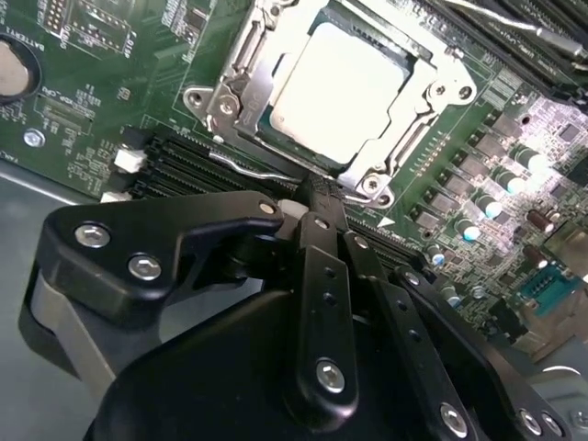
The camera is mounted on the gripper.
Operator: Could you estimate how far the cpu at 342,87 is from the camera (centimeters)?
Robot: about 13.8 cm
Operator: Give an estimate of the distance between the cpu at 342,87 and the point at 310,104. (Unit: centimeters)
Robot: about 1.3 cm
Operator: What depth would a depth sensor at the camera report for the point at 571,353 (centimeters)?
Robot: about 17.9 cm
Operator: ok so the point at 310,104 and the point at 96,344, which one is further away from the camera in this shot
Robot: the point at 310,104
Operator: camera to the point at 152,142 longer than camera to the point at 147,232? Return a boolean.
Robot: true
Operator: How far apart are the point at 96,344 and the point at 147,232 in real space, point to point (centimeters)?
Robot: about 2.4 cm
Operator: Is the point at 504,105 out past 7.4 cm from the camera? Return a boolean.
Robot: true
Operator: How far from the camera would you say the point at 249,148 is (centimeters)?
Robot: about 15.4 cm
